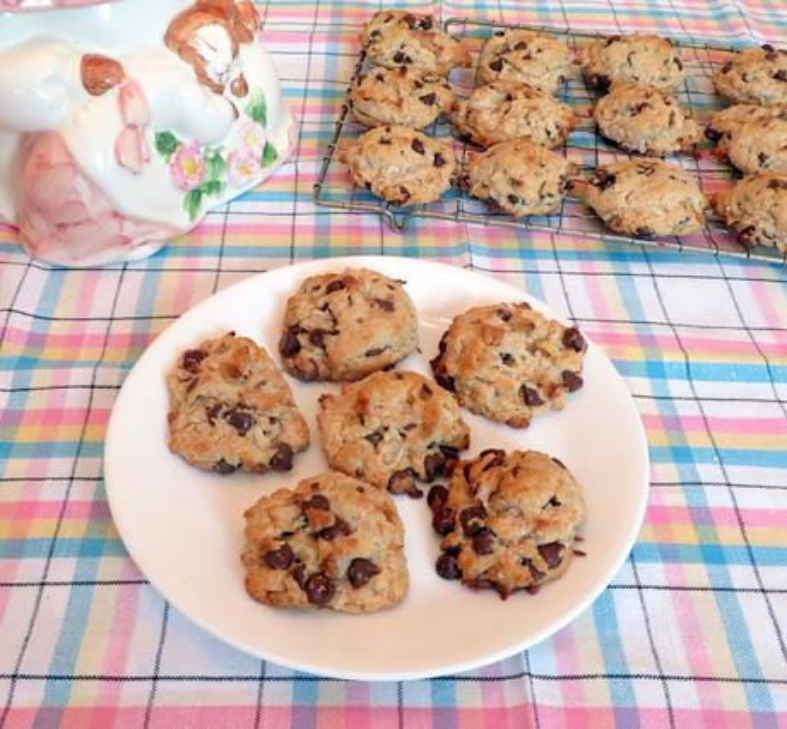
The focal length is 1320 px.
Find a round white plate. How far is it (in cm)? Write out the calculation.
Location: (433, 606)
Endpoints: (110, 483), (639, 514)
Size in the image = √((639 - 110)² + (514 - 483)²) = 530 px
Physical size ≈ 21.5 cm
Distance from the camera = focal length · physical size / size in the image = 1320 · 21.5 / 530 = 53.5 cm
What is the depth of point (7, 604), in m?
0.539
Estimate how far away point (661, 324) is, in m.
0.680
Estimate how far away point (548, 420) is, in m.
0.593
